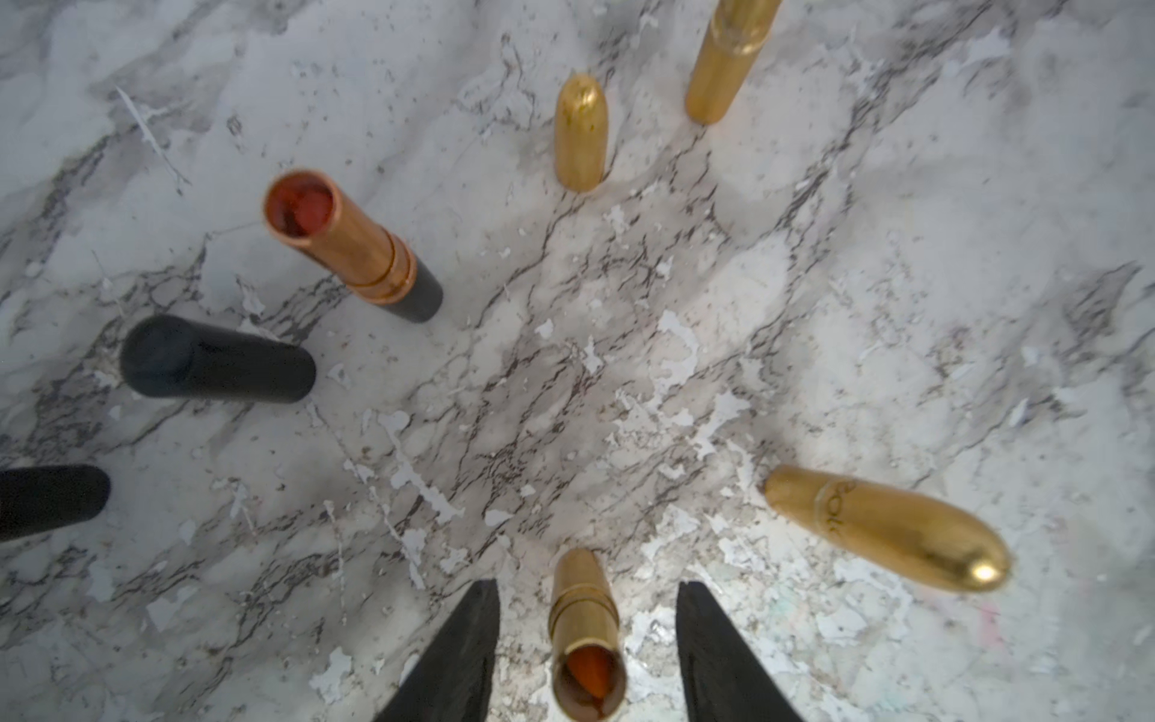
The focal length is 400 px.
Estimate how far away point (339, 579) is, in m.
0.14
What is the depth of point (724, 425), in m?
0.15
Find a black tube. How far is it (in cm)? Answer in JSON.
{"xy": [186, 359], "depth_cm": 9.9}
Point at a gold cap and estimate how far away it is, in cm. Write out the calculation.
Position in the image: (583, 111)
Edge pixels: (554, 132), (607, 132)
Apparent size = 607 - 554 = 53 px
True size: about 1.7 cm
Distance from the camera = focal length * true size / apparent size = 400 * 1.7 / 53 = 12.8 cm
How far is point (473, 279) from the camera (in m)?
0.15
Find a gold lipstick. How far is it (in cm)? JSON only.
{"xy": [904, 530], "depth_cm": 9.1}
